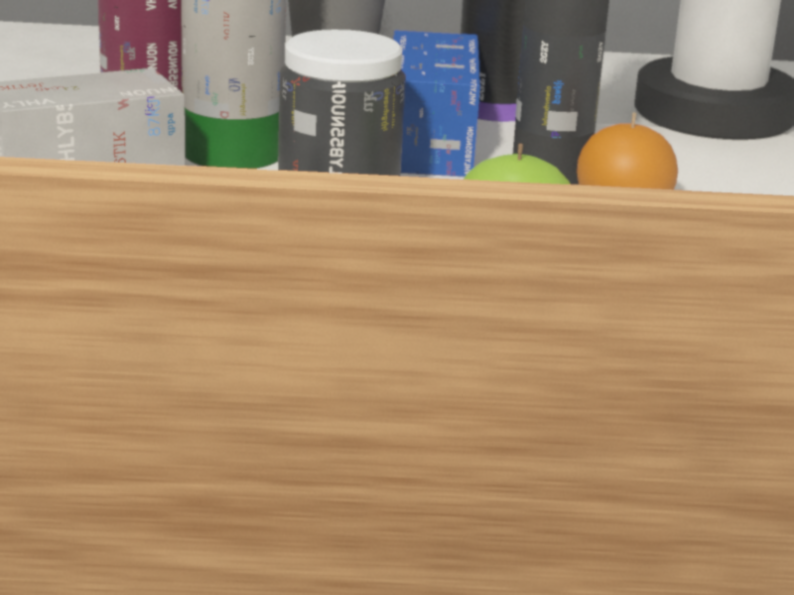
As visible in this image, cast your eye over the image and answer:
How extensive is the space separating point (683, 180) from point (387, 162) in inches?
10.25

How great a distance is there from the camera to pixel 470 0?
4.100 ft

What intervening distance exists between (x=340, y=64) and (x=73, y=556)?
0.434 m

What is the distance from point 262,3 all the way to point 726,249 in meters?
0.572

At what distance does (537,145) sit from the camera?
112.8cm

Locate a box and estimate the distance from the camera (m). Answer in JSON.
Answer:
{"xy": [439, 102], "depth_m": 1.127}

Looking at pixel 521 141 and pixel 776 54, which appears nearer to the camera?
pixel 521 141

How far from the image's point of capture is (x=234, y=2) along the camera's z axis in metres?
1.087

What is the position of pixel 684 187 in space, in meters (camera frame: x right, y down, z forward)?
(0.216, -0.082, 1.154)

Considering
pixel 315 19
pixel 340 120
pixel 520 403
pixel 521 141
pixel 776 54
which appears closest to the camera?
pixel 520 403

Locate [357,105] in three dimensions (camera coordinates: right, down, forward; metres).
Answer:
(-0.026, -0.125, 1.004)

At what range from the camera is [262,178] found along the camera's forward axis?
60.3 centimetres

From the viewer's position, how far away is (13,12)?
5.320 feet

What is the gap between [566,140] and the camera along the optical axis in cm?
112.3

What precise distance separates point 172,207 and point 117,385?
0.271 feet

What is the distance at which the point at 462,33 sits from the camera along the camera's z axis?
1.272 metres

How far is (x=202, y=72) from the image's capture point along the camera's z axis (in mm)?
1113

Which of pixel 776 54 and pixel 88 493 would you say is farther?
pixel 776 54
